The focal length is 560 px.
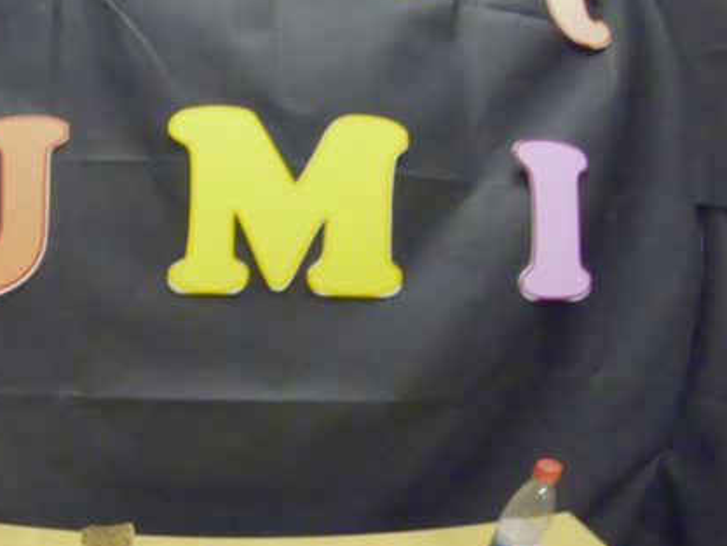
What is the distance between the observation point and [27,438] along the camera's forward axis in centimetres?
67.0

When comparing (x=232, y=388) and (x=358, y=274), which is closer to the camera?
(x=232, y=388)

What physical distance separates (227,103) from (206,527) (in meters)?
0.753

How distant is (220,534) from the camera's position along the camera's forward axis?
0.790 m

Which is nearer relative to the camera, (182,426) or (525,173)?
(182,426)

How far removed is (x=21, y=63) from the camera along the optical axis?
2.233 ft

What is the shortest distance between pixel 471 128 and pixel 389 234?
0.269 m

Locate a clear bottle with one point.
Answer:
[511,541]

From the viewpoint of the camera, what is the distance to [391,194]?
88.2cm

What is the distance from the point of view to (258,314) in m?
0.810

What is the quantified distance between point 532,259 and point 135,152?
678 mm

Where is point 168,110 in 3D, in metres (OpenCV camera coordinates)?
(-0.263, -0.279, 0.760)

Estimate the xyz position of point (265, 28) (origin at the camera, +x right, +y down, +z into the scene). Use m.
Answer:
(-0.112, -0.442, 0.807)

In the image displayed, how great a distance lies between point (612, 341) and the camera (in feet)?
3.431

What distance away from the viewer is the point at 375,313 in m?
0.878

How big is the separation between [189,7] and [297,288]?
53.1 centimetres

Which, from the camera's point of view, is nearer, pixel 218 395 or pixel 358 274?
pixel 218 395

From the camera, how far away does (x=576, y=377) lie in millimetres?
1027
